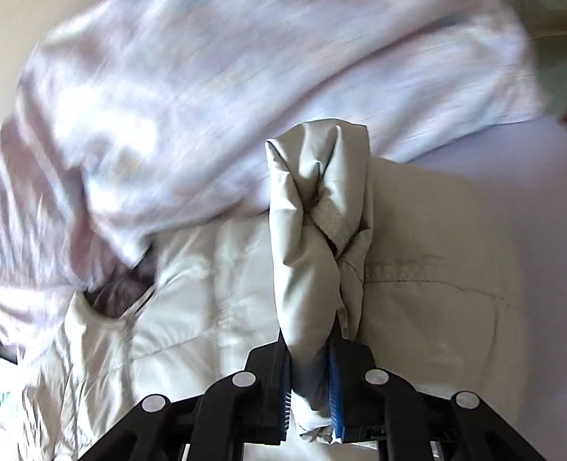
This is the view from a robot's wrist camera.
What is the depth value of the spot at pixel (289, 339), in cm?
around 9.5 cm

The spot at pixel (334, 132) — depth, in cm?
around 11.1 cm

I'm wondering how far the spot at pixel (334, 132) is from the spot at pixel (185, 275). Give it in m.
around 0.228 m

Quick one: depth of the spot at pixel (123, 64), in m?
around 0.185 m

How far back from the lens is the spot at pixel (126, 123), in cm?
around 23.4 cm

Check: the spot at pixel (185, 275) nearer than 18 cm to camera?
nope

